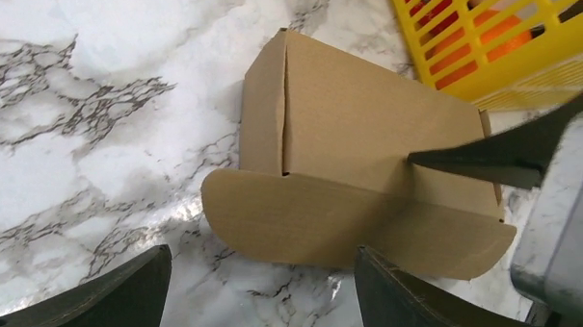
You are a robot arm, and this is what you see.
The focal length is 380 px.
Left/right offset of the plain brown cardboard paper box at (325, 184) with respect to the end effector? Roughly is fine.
Right by 3 centimetres

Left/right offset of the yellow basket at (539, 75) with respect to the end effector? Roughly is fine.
Right by 19 centimetres

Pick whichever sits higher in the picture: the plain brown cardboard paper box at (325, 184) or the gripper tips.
The plain brown cardboard paper box at (325, 184)

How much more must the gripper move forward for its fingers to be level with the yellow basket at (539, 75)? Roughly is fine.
16 centimetres

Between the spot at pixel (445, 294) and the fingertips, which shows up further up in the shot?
The fingertips

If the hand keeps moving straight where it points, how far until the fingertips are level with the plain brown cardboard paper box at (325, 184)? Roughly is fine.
5 centimetres

